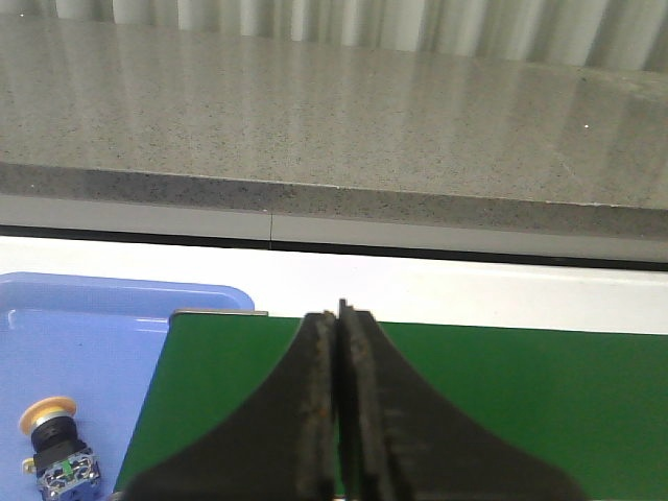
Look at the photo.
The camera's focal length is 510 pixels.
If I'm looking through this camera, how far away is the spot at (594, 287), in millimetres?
599

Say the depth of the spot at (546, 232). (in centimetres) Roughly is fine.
62

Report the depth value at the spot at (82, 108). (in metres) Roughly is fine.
0.68

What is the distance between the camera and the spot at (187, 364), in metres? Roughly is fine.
0.38

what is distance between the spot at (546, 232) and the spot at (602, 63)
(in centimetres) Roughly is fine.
61

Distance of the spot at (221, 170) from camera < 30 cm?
no

